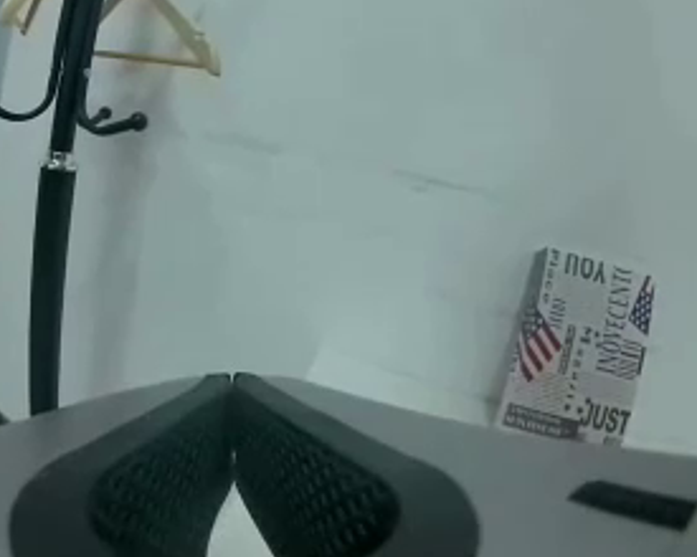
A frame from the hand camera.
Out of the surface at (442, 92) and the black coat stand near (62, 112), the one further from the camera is the surface at (442, 92).
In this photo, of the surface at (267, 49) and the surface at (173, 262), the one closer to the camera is the surface at (267, 49).
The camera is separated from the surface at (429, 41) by 48.0 cm.
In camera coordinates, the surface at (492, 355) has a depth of 57.9 cm.
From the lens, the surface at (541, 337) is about 48.8 cm away.
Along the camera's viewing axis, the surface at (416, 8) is 46.9 cm out.
